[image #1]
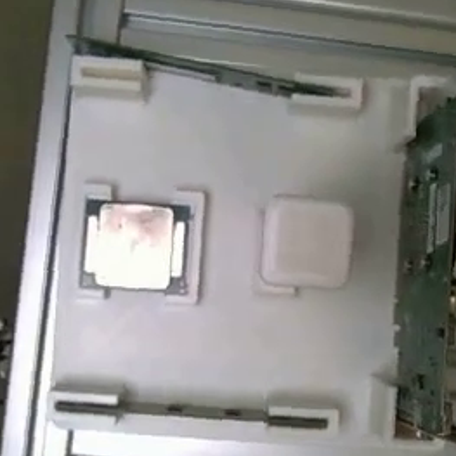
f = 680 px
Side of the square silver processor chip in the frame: left.
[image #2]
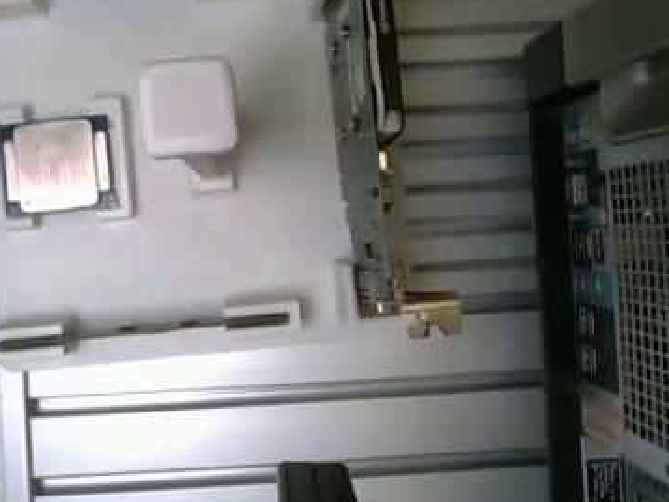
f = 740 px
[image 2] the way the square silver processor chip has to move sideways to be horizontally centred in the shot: right.
